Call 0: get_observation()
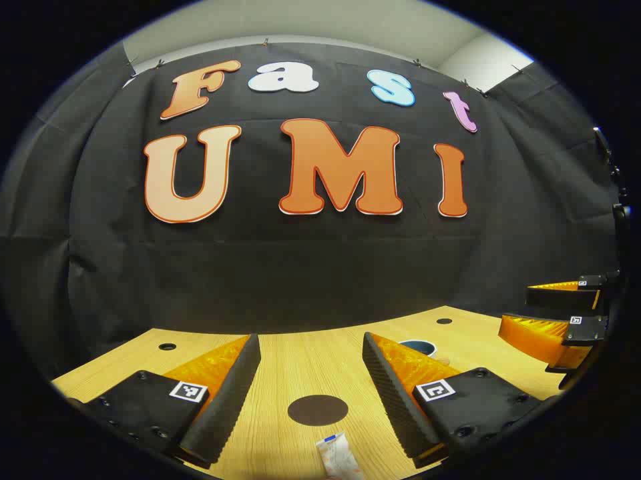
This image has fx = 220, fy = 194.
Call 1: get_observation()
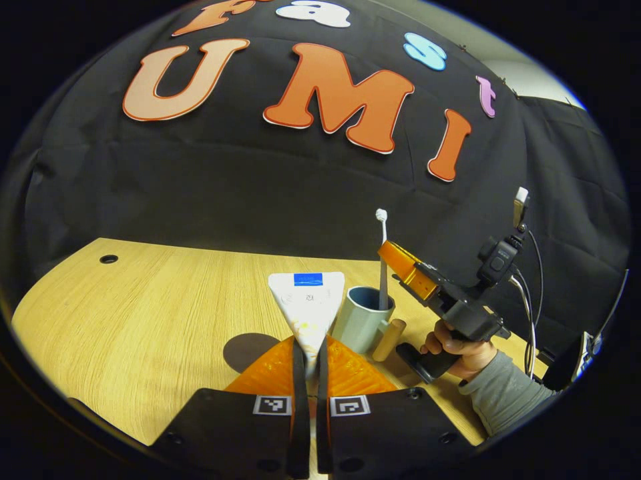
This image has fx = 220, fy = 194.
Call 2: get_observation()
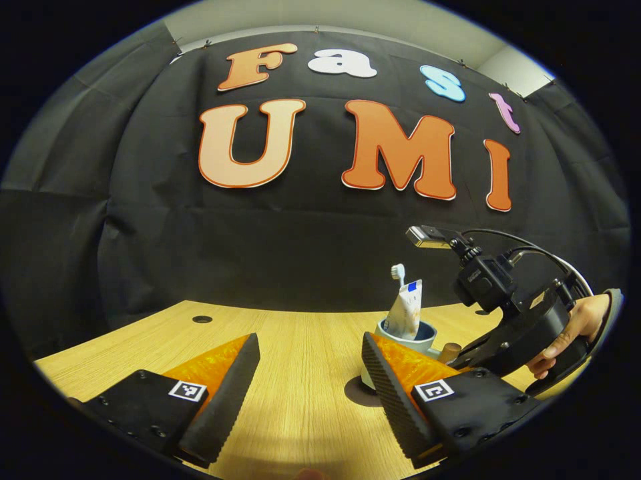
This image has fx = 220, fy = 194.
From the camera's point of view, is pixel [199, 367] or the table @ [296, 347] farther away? the table @ [296, 347]
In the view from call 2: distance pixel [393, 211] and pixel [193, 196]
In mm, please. 558 millimeters
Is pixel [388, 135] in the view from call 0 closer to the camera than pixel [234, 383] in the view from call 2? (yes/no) no
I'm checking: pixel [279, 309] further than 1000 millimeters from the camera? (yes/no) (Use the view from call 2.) no
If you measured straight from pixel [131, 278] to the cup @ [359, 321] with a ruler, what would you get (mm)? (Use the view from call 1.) 469 millimeters
